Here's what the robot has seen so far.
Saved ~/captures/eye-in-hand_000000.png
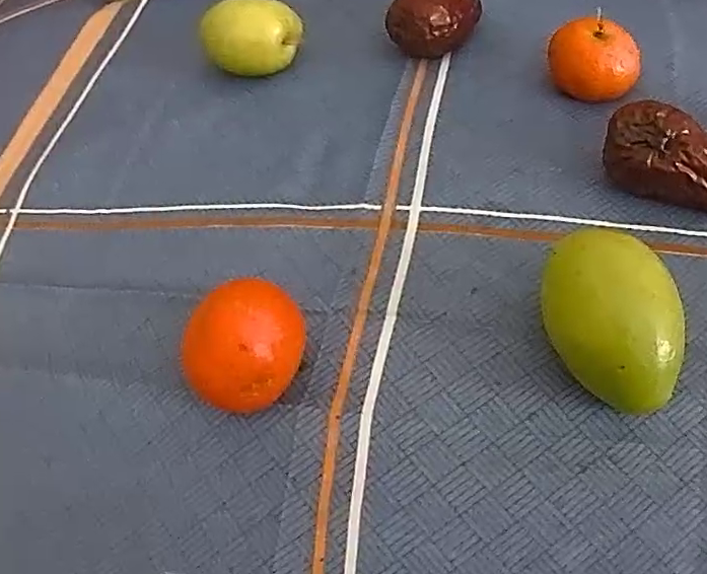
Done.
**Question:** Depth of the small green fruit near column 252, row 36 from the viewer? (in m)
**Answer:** 0.262

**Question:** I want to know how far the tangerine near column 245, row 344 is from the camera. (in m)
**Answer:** 0.171

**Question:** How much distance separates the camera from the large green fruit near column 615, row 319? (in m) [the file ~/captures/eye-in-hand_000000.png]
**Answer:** 0.151

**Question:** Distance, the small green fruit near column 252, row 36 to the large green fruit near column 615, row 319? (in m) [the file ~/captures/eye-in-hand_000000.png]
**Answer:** 0.200

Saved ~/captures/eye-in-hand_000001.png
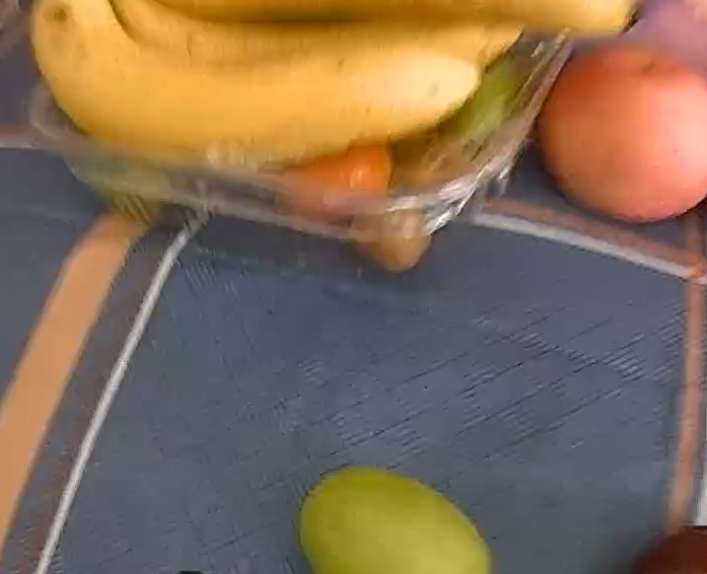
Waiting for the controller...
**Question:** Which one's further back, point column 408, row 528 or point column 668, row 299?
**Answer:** point column 668, row 299

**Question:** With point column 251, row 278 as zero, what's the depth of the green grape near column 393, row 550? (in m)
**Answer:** -0.086

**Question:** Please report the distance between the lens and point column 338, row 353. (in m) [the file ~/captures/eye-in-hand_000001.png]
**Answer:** 0.203

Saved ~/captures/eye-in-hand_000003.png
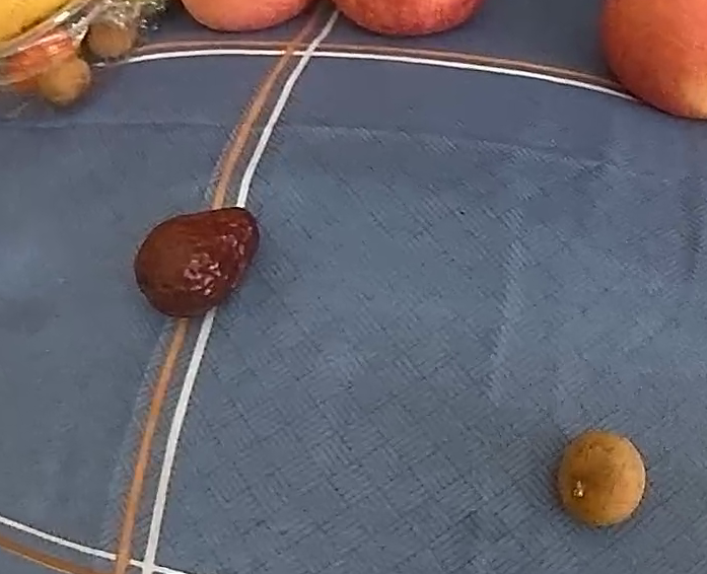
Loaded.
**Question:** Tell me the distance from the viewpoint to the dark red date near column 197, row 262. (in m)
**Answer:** 0.201

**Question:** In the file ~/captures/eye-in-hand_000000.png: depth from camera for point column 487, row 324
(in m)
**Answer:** 0.189

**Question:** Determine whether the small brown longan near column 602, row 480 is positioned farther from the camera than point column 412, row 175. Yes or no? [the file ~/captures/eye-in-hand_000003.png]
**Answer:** no

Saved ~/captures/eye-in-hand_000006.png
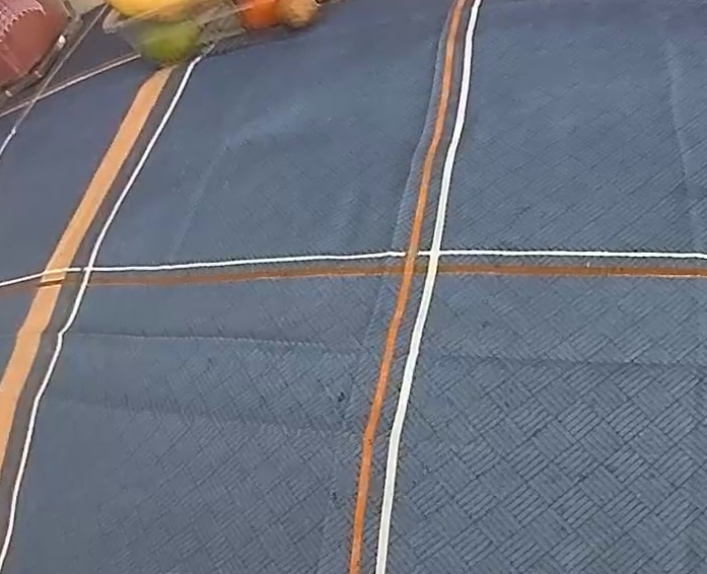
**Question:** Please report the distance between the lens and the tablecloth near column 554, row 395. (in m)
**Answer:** 0.196

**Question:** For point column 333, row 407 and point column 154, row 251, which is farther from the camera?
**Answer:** point column 154, row 251

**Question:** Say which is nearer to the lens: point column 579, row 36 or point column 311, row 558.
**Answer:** point column 311, row 558

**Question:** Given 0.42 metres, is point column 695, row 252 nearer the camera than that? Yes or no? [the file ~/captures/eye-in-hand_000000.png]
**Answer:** yes

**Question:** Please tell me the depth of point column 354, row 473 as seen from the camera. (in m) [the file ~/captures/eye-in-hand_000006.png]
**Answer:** 0.208

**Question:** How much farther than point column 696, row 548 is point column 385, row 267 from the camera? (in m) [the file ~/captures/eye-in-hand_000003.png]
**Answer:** 0.058

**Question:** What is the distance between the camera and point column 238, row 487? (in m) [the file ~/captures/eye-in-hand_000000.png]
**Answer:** 0.180

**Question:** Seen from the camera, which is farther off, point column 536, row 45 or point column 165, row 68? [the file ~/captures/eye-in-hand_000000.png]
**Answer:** point column 165, row 68

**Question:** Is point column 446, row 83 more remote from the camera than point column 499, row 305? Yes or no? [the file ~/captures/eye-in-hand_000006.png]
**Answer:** yes

